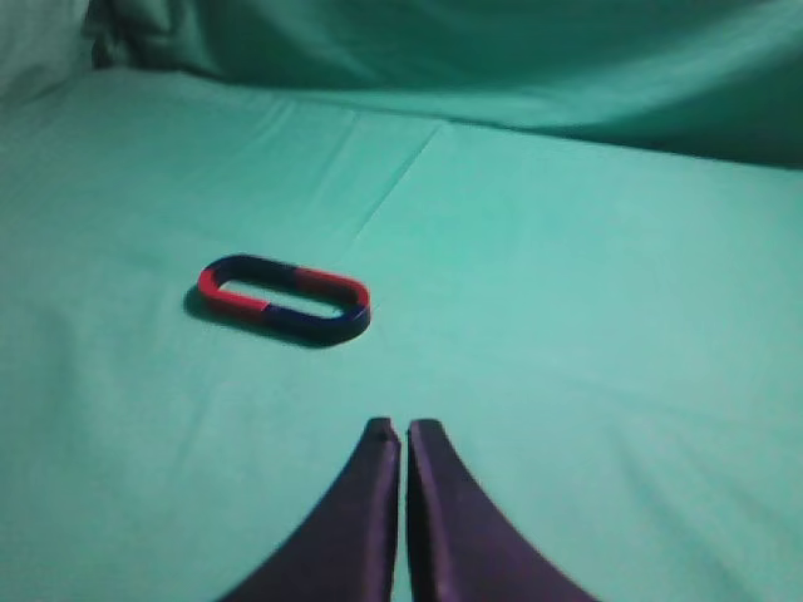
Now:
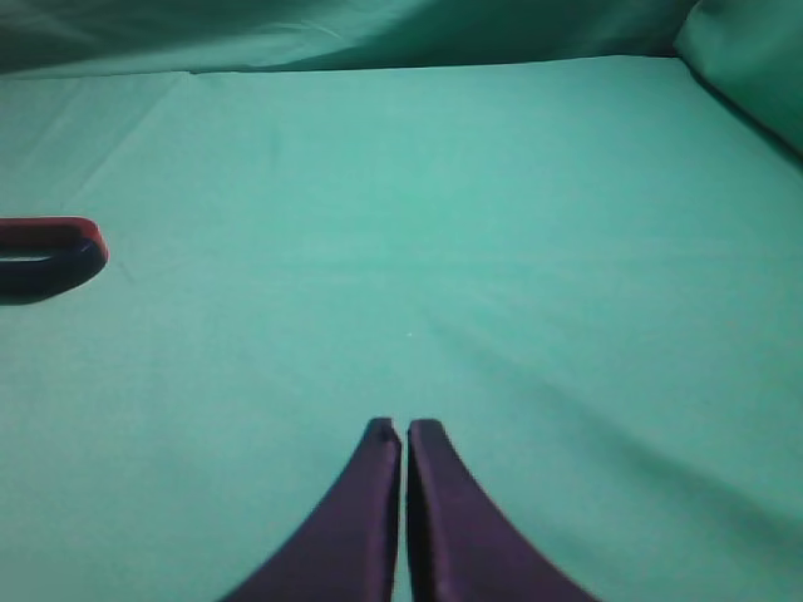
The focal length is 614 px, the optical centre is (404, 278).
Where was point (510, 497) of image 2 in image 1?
out of view
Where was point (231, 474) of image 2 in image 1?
hidden
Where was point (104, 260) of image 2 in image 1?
[368, 323]
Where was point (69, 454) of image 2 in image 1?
hidden
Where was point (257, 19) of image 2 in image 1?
[517, 82]
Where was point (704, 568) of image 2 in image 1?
out of view
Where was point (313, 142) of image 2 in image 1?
[545, 229]
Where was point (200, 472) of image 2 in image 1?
hidden
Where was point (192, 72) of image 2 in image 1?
[450, 121]
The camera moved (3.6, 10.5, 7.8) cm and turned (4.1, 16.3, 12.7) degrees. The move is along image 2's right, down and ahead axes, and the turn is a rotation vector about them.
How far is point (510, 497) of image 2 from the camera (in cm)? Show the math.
Same point in image 1: out of view, so can't triangulate
Estimated depth ≈ 25.7 cm
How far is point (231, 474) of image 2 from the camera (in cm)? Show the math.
Same point in image 1: hidden, so can't triangulate
Estimated depth ≈ 27.1 cm
